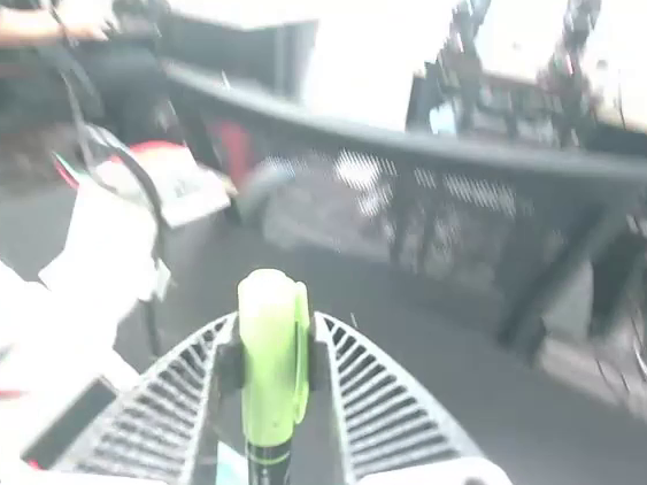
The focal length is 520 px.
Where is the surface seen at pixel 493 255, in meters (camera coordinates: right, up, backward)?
(0.173, -0.013, -0.529)

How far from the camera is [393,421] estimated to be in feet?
0.31

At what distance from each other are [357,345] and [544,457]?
0.36 metres

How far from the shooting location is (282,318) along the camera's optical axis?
0.13m

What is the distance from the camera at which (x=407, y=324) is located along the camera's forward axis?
51.0cm

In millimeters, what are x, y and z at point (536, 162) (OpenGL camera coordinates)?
(177, 66, -432)

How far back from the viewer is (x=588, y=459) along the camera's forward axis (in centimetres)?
40.4

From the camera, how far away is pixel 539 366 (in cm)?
47.7

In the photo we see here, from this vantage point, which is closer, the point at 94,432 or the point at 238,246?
the point at 94,432

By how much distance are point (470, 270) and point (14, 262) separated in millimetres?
485

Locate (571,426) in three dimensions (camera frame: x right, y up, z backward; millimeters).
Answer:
(203, -151, -426)

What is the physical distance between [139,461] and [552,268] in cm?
49.3

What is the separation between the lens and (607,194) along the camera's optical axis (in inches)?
17.12

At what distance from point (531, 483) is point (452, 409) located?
77 millimetres

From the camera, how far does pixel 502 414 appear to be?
1.416ft

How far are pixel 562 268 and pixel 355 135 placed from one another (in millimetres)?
241

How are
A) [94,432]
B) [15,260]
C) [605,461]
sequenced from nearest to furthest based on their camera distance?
[94,432] < [605,461] < [15,260]

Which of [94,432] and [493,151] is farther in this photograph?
[493,151]

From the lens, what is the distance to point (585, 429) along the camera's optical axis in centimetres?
42.5

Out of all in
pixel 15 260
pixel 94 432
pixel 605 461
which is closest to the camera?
pixel 94 432

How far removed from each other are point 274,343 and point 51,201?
0.62 m

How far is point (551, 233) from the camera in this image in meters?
0.48

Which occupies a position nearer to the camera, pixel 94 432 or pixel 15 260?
pixel 94 432
